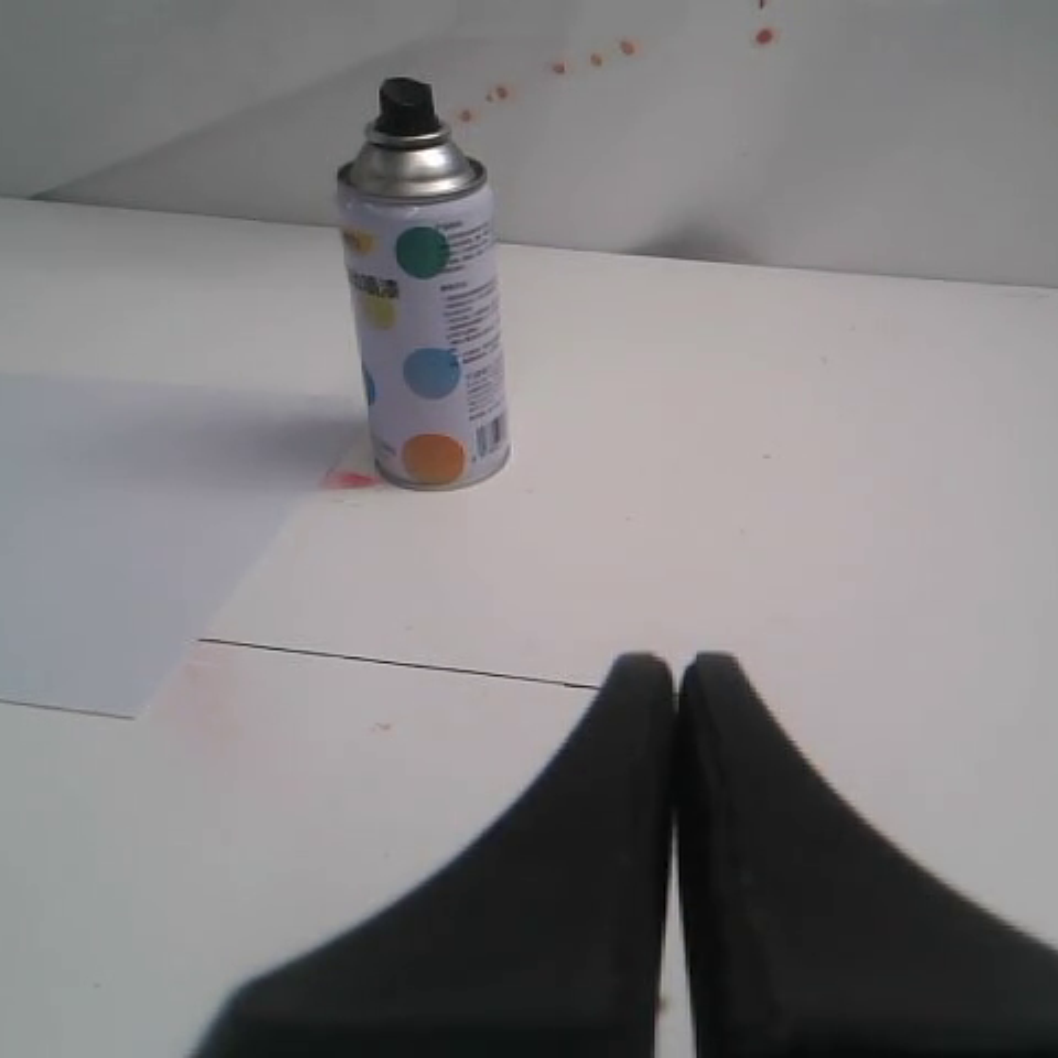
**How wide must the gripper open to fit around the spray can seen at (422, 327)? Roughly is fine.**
About 6 cm

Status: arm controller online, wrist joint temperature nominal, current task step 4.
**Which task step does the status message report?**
Step 4

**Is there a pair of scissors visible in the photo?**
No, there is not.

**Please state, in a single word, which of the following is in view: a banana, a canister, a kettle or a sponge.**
Canister

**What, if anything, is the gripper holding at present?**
Nothing; it is empty.

